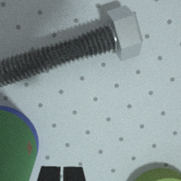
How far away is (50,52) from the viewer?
189 mm

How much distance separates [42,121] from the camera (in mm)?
218

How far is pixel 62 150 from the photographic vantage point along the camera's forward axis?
0.223 m

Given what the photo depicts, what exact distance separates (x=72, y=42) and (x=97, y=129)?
7.4cm

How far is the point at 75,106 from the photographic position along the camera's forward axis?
0.718 ft

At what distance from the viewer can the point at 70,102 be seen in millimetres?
218

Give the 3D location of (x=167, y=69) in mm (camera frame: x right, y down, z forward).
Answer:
(59, -16, 220)

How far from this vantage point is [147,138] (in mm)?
227

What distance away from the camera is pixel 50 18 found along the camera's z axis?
20.9cm

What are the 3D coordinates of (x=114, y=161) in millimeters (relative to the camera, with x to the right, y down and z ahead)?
(19, 58, 227)

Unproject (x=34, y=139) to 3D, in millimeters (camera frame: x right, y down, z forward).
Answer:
(-41, 36, 203)

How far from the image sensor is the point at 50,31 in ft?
0.689

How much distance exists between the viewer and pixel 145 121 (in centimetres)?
22.5
